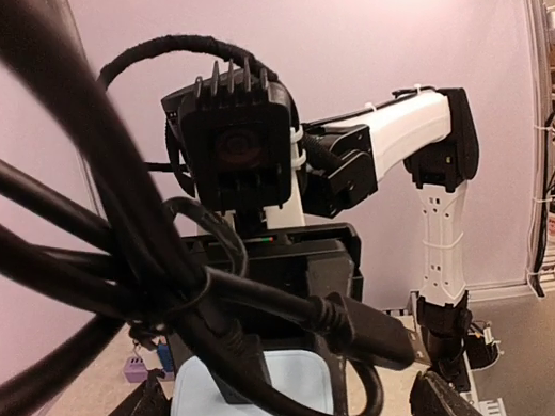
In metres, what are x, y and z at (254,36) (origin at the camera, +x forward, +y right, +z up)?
(0.689, -0.046, 0.336)

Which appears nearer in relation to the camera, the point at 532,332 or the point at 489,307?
the point at 532,332

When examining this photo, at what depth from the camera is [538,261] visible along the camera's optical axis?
691 millimetres

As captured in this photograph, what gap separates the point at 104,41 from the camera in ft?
2.472

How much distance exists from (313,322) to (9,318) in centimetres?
76.4

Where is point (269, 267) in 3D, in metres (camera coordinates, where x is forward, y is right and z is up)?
(0.156, -0.003, -0.025)

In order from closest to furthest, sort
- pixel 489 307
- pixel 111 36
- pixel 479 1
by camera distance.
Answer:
pixel 479 1 → pixel 489 307 → pixel 111 36

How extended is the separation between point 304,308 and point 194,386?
41mm

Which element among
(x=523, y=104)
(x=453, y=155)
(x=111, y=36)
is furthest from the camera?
(x=111, y=36)

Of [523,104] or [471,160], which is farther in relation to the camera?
[523,104]

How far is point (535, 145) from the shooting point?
24.72 inches

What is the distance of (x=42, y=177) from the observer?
725mm

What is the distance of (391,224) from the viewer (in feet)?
2.523

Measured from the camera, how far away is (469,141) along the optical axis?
414 mm

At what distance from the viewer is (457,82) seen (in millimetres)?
633

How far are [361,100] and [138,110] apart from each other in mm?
490

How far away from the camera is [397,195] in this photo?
744 mm

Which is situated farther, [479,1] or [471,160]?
[479,1]

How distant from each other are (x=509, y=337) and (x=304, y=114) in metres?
0.593

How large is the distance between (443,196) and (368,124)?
21.5 cm

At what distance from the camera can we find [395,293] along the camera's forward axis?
82.9 cm

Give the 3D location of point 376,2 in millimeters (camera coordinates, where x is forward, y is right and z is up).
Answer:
(614, 182, 382)

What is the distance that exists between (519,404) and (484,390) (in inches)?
2.66
